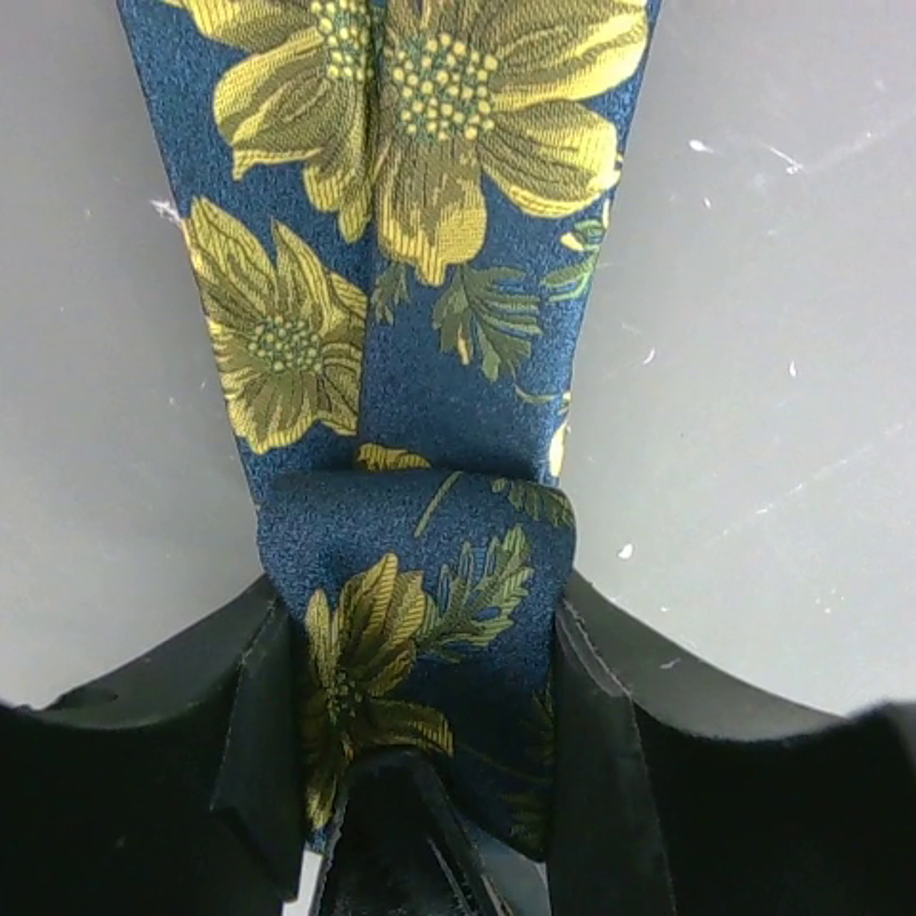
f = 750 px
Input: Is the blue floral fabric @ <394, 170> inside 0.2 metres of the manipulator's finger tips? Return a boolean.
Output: True
